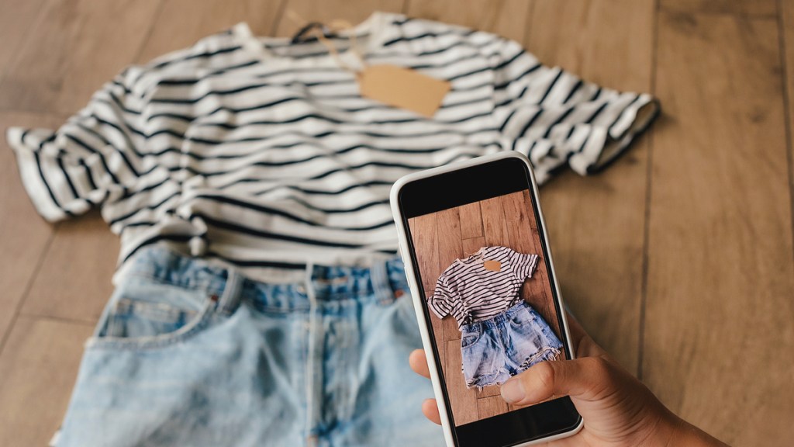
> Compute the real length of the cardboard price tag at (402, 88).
Roughly 8.4 centimeters
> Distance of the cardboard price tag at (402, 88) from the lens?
Roughly 79.1 centimeters
